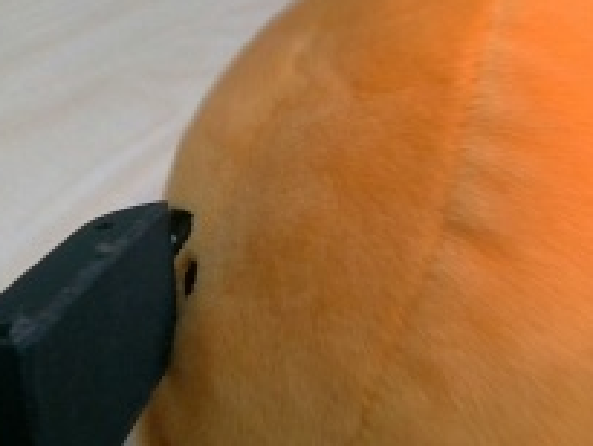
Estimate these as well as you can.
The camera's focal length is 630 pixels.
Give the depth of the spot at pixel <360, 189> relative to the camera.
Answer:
88 mm
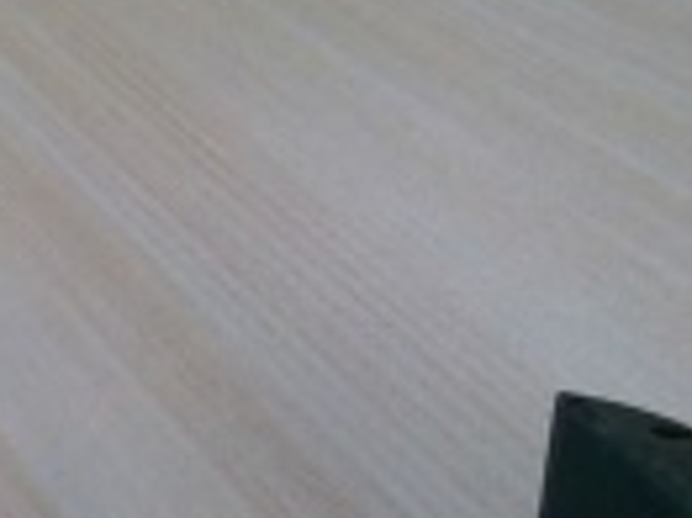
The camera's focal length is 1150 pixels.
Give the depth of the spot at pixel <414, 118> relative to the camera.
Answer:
179 mm
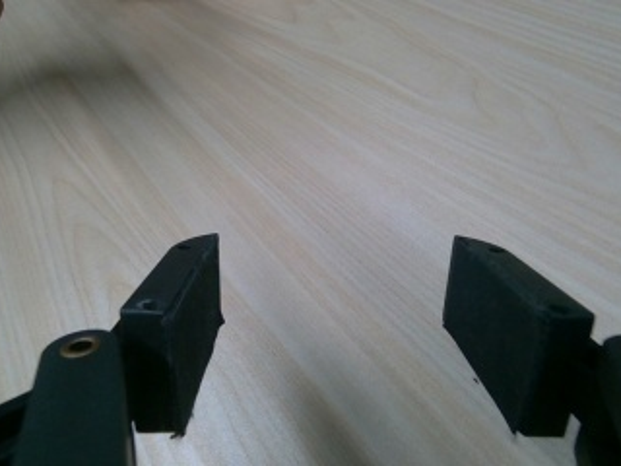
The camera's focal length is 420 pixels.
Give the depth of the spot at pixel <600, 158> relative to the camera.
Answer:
161 mm
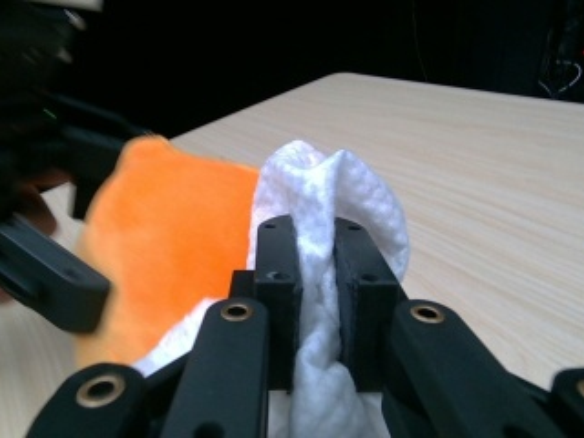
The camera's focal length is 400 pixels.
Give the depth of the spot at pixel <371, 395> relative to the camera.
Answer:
79 mm
